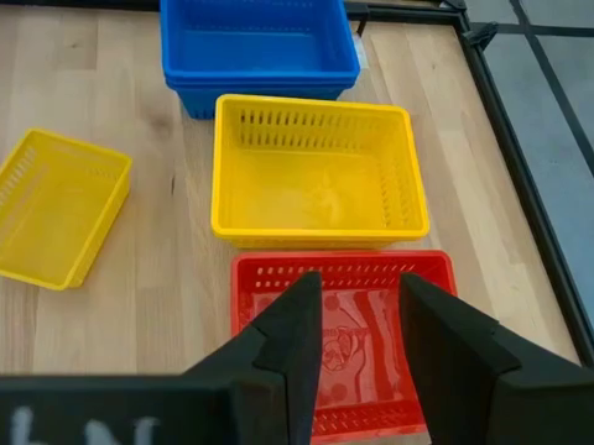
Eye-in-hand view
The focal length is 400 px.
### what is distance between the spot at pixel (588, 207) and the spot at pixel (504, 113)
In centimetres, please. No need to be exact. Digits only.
130

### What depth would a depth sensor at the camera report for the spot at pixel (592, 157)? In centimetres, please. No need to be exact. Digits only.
168

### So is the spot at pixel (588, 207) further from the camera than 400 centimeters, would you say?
No.

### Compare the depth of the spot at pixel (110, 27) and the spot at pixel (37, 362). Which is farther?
spot at pixel (110, 27)

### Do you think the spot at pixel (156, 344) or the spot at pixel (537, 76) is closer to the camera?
spot at pixel (156, 344)

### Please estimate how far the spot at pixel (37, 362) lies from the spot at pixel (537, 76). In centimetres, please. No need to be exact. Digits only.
216

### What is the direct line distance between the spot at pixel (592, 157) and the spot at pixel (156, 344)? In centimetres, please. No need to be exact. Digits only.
196

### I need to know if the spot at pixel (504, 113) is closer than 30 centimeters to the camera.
No.

